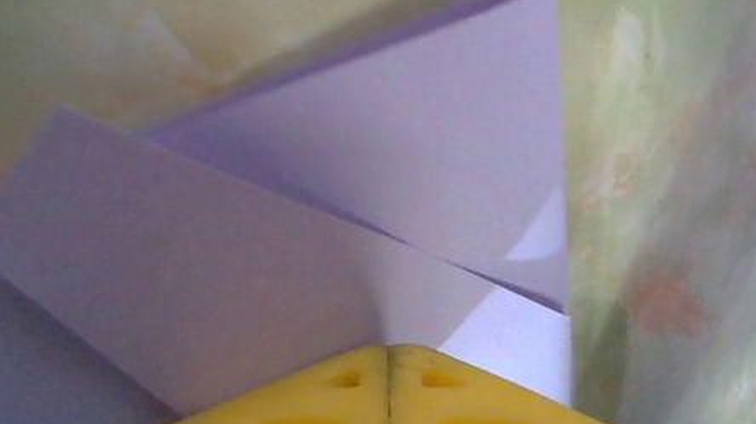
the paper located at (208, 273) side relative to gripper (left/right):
left
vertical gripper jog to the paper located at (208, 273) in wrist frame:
2.3 cm up
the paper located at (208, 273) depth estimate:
7.4 cm
